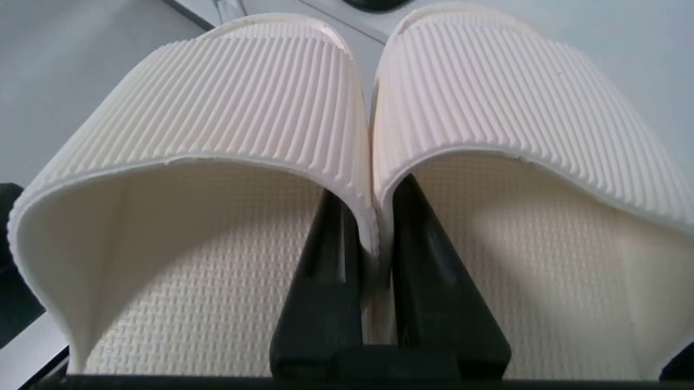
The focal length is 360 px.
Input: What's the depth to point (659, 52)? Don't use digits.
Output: Thirty centimetres.
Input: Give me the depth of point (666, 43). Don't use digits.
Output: Thirty-one centimetres.
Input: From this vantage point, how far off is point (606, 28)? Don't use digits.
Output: Thirty-two centimetres.
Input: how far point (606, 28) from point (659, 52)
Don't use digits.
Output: Five centimetres.
